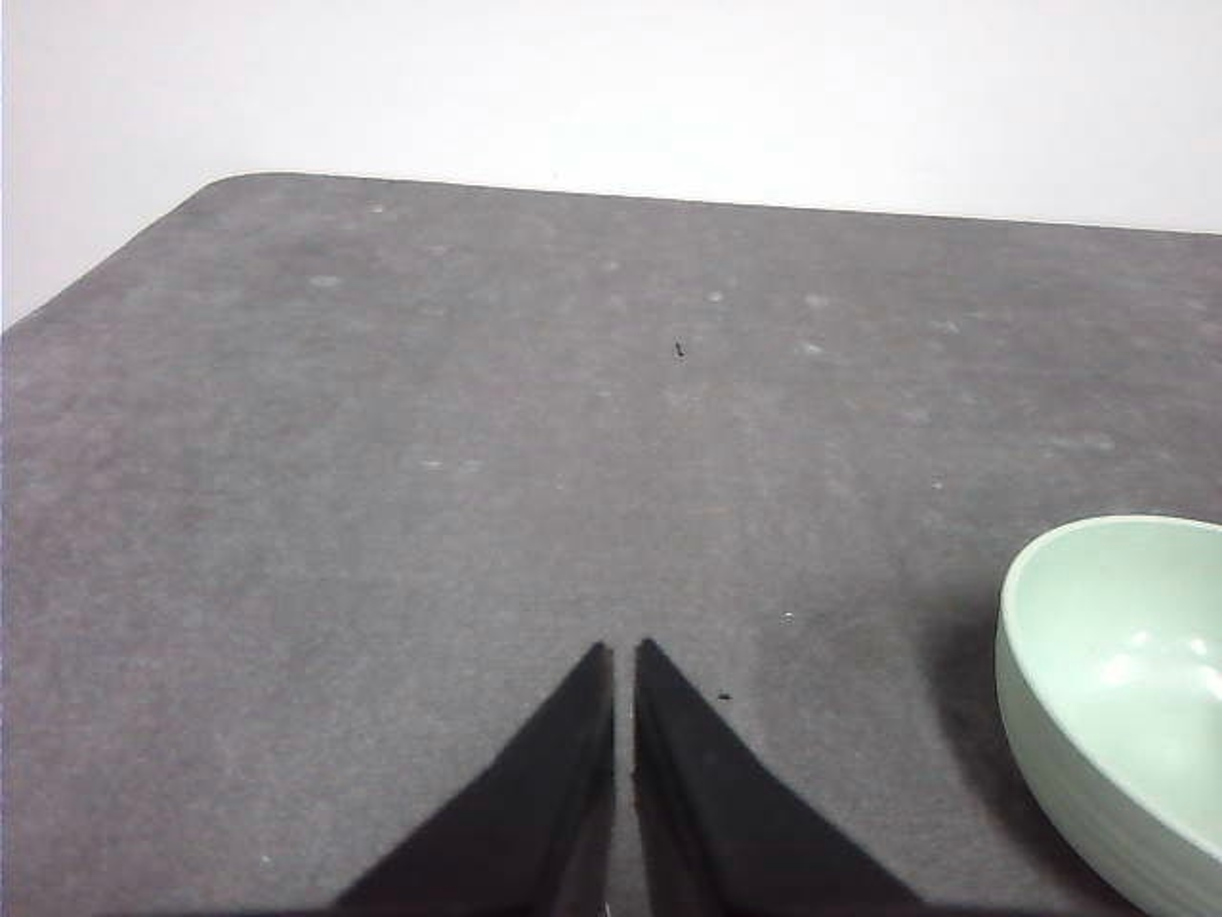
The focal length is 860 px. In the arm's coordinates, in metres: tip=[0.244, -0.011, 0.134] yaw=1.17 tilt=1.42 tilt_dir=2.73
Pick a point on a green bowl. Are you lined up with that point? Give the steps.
Green bowl: pixel (1127, 698)
Going straight down, the gripper lands: below the picture
Error right in the picture ≈ 0.161 m
Error up in the picture ≈ 0.109 m
Picture right, in the arm's axes = (cos(yaw), sin(yaw)) = (cos(1.17), sin(1.17)) = (0.390, 0.921)
Picture up, in the arm's axes = (-sin(yaw), cos(yaw)) = (-0.921, 0.390)
Move = error right × picture right + error up × picture up = 0.161 × (0.390, 0.921) + 0.109 × (-0.921, 0.390) = (-0.038, 0.191) m
Target = tip + move = (0.244, -0.011) + (-0.038, 0.191) = (0.206, 0.180) m
Distance to move = √((-0.038)² + 0.191²) = 0.195 m
Lined up (within 0.02 m)? 0.195 ≥ 0.02, so no
